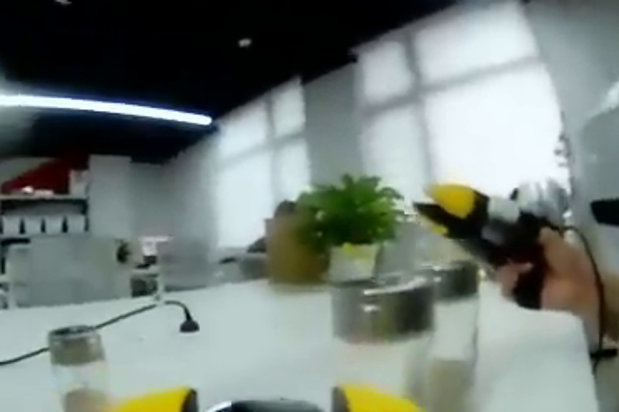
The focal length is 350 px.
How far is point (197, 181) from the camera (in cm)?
514.2
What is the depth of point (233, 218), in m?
4.467
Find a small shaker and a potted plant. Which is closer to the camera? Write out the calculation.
Small shaker: pixel (79, 361), depth ≈ 21.7 cm
Potted plant: pixel (348, 216), depth ≈ 106.5 cm
Comparison: 21.7 < 106.5
Answer: small shaker
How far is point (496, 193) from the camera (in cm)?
208.5
